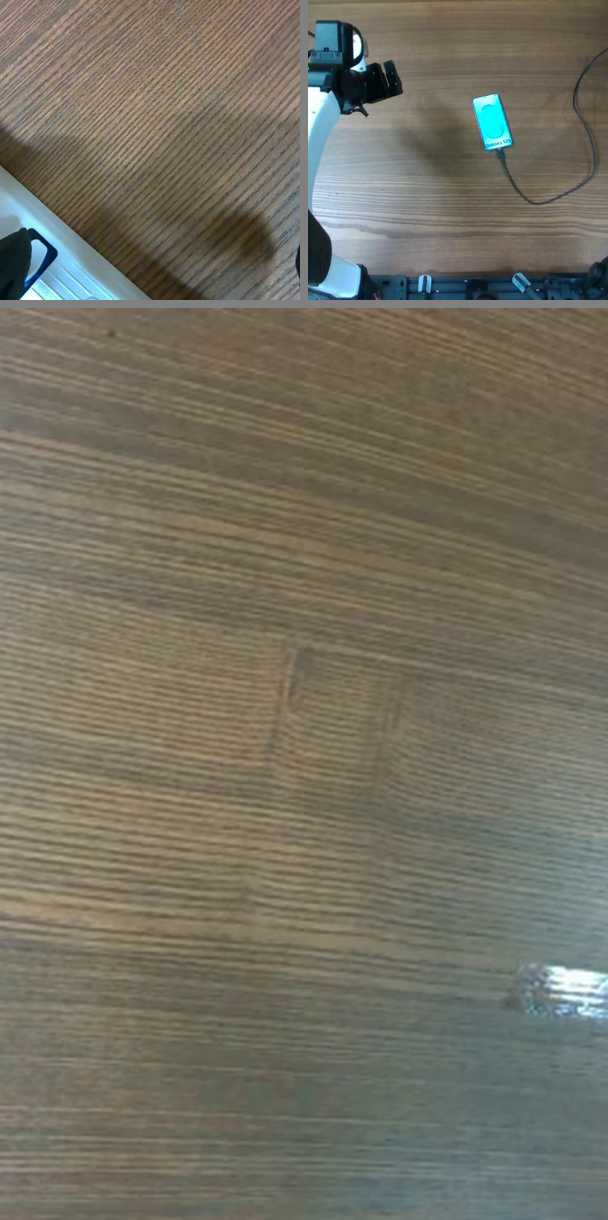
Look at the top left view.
do i go right to grab the blue-rimmed switch at x=44, y=254? (Y/N) N
How far does the hand need to go straight ahead to be even with the blue-rimmed switch at x=44, y=254 (mm)? 6 millimetres
Vertical misalignment, gripper frame, to the blue-rimmed switch at x=44, y=254: how much and which way (mm)? 10 millimetres down
